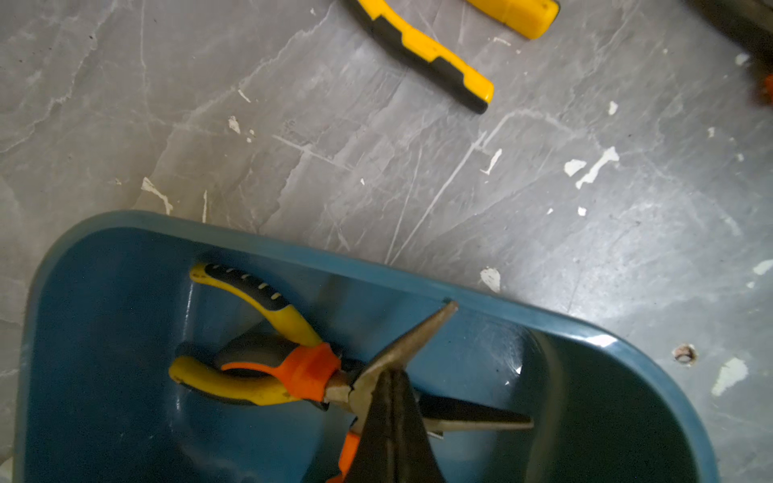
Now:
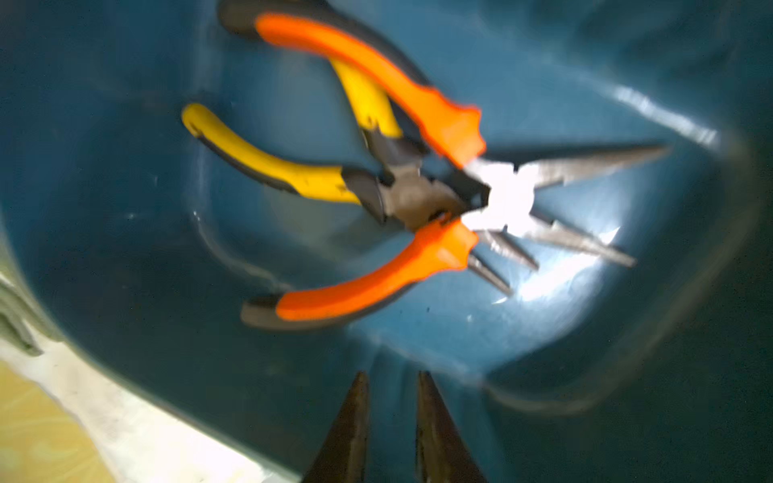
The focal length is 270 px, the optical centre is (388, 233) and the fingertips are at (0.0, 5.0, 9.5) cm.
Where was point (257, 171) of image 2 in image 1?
[225, 397]
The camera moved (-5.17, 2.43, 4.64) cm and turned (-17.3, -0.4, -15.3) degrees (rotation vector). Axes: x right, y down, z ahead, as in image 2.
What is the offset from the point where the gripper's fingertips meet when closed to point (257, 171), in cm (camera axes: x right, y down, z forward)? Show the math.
Same point in image 1: (225, 397)
Lens distortion: small, but non-square pixels can throw off triangulation
Depth by eye ≈ 11.6 cm
Right of the camera ≈ -5.6 cm
Down from the camera ≈ -2.5 cm
Offset = (right, down, depth) - fingertips = (-5.6, -2.5, 11.6) - (0.0, 5.0, 9.5) = (-5.6, -7.5, 2.1) cm
Between the fingers? no
